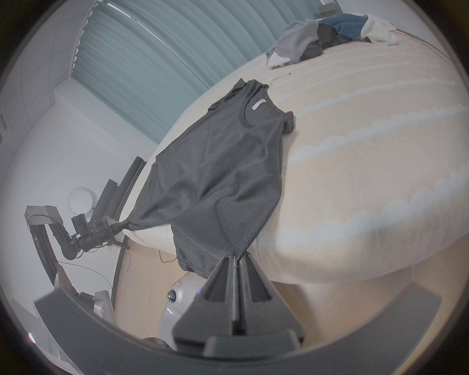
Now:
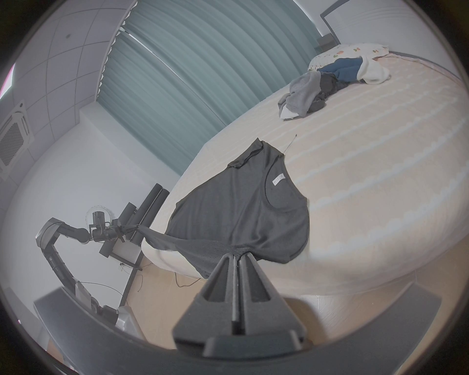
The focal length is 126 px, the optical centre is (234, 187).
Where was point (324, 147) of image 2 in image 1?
[324, 84]
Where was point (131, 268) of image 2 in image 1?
[119, 247]
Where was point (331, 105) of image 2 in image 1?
[330, 53]
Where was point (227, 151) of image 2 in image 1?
[205, 108]
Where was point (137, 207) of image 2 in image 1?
[118, 184]
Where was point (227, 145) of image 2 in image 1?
[207, 104]
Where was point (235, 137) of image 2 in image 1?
[215, 95]
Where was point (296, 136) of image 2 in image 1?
[286, 79]
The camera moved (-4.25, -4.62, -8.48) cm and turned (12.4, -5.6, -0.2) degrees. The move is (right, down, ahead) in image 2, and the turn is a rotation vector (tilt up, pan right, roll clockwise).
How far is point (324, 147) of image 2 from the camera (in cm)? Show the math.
In image 1: (324, 84)
Lens distortion: too large to triangulate
Depth by eye ~ 24.6 cm
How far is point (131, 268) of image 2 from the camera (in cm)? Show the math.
In image 1: (119, 247)
Lens distortion: too large to triangulate
Depth by eye ~ 157.6 cm
